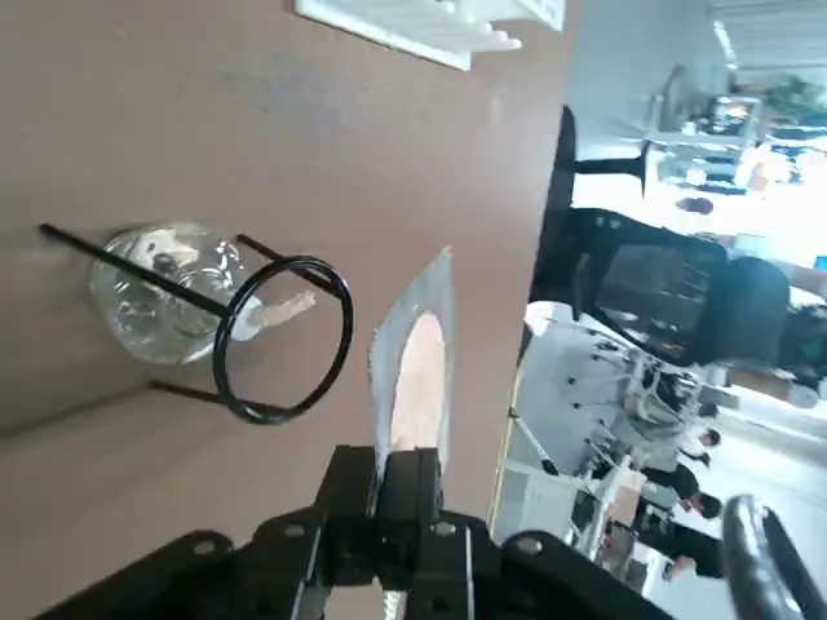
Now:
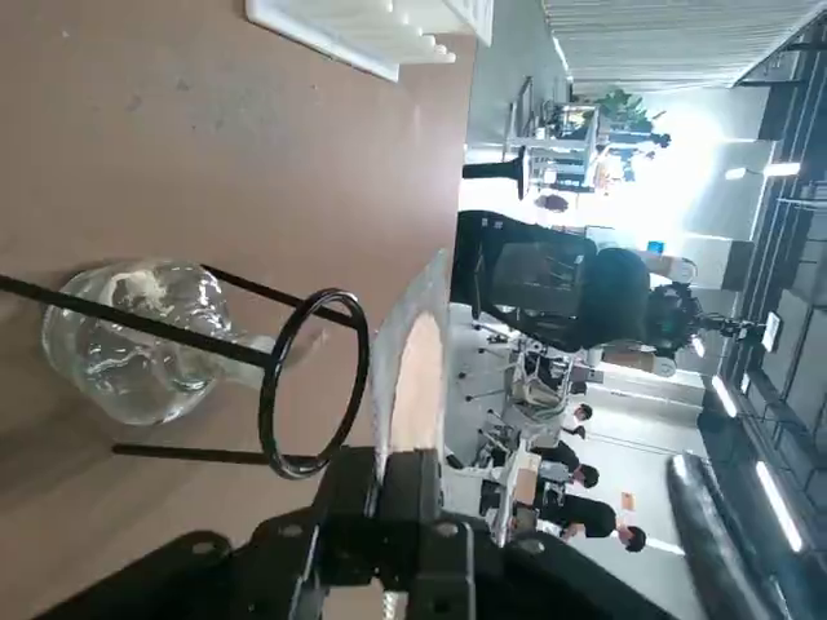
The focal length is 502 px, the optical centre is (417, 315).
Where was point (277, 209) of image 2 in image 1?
[323, 191]
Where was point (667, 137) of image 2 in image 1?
out of view
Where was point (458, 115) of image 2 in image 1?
[549, 105]
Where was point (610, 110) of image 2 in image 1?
[781, 102]
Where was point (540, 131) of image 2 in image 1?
[689, 125]
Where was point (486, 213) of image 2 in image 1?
[600, 211]
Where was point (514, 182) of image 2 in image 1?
[638, 180]
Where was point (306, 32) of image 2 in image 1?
[361, 24]
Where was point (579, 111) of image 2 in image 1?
[740, 104]
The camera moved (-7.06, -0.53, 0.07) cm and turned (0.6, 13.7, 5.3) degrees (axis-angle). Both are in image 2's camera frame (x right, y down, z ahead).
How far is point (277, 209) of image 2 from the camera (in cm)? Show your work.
In image 1: (323, 191)
Lens distortion: small
Without the rotation = (323, 191) rotated by (-0.6, -13.7, -5.3) degrees = (179, 203)
Disparity in x = 179 - 277 = -98 px
Pixels from centre = 179 - 417 = -238 px
Depth = (focal length · move right - pixels from centre · move ahead) / disparity = (502 · (-7.06) - (-238) · 0.07) / (-98) = (-3544.12 - (-16.66)) / (-98) = -3527.46 / (-98) = 36.0 cm
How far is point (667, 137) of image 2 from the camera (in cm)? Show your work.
In image 1: out of view, so can't triangulate
Depth ≈ 506.6 cm
